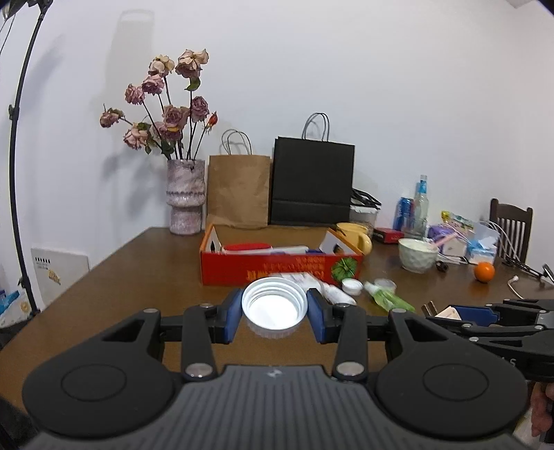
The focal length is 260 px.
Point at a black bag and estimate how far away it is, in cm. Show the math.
Pixel: (310, 191)
Opposite edges: (272, 167), (353, 172)
Size in pixels = √((353 - 272)² + (172 - 167)²) = 81 px
Physical size ≈ 25.7 cm
Distance from the camera = focal length × physical size / size in pixels = 260 × 25.7 / 81 = 82.5 cm
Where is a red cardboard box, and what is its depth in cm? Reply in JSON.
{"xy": [222, 269], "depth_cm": 47.6}
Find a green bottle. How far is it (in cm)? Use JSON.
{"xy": [385, 299], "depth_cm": 42.6}
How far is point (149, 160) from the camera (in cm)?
84.0
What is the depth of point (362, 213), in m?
0.826
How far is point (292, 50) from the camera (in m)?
0.770
